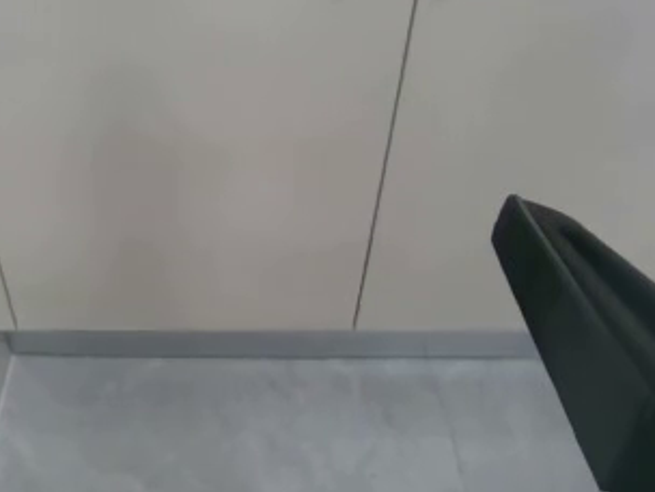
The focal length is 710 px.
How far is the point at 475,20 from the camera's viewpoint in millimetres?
623

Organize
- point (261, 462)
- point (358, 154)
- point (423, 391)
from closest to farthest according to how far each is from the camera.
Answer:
point (358, 154) → point (261, 462) → point (423, 391)

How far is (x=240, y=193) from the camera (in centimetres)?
70.0

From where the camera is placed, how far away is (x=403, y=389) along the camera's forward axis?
939 mm

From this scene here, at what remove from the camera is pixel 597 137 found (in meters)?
0.721

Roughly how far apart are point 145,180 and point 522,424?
56.6 centimetres

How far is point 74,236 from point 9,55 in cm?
20.6

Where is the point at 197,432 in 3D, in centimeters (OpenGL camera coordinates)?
(-16.1, -23.0, -83.9)

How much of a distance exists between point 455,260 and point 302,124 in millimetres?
251

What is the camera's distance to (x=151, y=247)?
72.4 centimetres

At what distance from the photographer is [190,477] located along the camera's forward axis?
2.609ft

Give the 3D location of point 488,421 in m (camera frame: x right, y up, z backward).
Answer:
(0.194, -0.220, -0.918)

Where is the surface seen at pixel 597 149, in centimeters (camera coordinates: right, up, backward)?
(25.3, 9.2, -73.1)

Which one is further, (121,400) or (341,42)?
(121,400)

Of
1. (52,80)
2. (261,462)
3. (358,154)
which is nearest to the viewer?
(52,80)

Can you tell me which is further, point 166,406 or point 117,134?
point 166,406

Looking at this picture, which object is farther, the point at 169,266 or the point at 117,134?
the point at 169,266

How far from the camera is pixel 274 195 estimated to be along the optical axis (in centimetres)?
70.7

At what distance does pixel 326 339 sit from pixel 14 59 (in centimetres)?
53.9

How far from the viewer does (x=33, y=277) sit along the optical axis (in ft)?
2.379

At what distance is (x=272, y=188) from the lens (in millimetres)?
702

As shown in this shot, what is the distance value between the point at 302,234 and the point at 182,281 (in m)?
0.145

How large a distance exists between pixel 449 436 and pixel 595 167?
36.2cm
